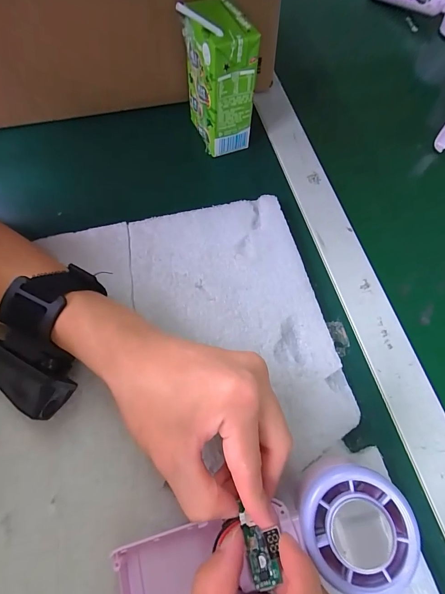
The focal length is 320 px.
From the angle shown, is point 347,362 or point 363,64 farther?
point 363,64

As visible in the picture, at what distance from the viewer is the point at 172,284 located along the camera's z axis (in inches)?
10.66

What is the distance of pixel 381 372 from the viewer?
0.255 meters

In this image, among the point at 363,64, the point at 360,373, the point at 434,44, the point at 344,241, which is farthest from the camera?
the point at 363,64

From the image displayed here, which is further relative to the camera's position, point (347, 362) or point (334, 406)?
point (347, 362)

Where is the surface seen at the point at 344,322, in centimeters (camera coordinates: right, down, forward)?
(10.3, 2.1, 27.2)

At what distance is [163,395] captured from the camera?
0.552ft

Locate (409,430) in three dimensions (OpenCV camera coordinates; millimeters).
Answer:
(140, 99, 239)

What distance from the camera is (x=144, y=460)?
223mm

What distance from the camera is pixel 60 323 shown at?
0.193m

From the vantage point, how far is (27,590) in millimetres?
195

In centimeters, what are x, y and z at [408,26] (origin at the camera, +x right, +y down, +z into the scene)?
(27.6, -40.0, 46.5)

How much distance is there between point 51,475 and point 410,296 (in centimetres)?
63.2

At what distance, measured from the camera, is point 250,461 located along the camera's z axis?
0.538 ft

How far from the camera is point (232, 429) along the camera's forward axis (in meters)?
0.161

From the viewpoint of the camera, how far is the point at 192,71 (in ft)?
0.974

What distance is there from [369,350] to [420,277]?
1.419 feet

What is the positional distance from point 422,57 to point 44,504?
0.700 meters

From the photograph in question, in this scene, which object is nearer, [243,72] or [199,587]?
[199,587]

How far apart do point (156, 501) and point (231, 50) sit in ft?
1.082

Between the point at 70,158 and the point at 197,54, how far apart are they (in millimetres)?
164

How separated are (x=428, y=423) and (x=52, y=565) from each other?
268 millimetres

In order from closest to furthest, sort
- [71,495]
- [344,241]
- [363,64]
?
[71,495] → [344,241] → [363,64]
